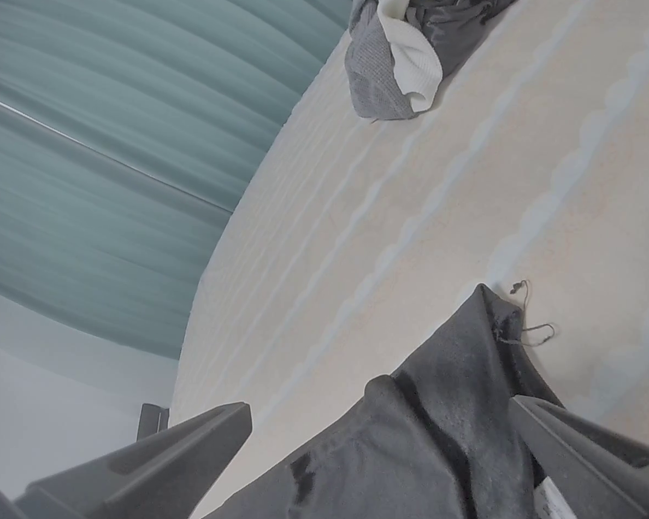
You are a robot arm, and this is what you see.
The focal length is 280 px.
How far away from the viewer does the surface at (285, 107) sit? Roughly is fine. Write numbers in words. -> One hundred forty-one centimetres
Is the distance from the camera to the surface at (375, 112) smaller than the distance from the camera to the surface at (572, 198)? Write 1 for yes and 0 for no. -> 0
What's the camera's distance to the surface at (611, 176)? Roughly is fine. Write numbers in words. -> Eight centimetres
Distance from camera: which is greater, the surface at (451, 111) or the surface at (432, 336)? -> The surface at (451, 111)
